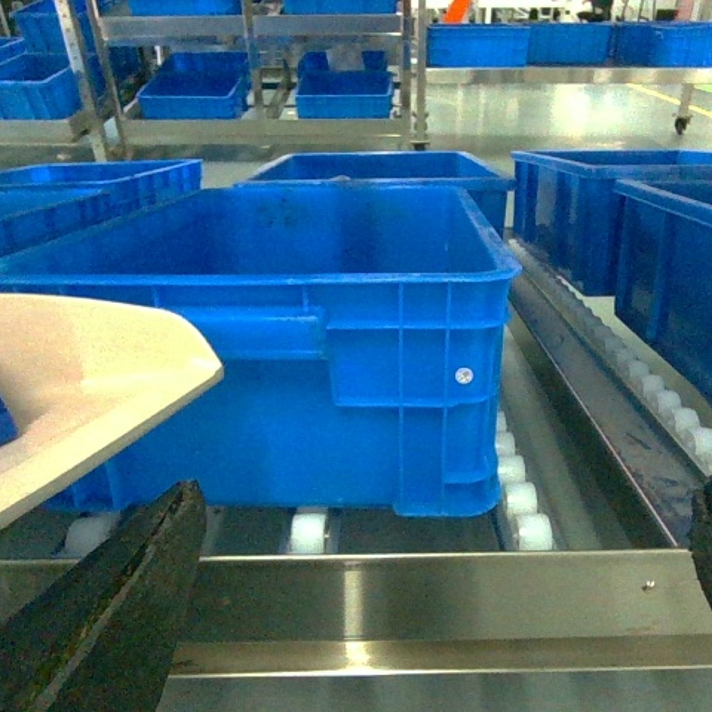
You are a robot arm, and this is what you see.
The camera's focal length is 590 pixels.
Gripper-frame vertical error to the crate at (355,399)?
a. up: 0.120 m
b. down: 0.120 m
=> b
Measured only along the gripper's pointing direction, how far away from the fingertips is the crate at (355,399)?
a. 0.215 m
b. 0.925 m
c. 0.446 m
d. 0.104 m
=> a
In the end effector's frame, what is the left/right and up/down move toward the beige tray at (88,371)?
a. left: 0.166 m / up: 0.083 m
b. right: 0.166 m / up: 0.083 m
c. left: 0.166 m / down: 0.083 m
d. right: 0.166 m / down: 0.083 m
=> c
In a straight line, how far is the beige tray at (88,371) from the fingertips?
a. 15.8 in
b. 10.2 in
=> b
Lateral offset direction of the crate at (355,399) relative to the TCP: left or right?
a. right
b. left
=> b
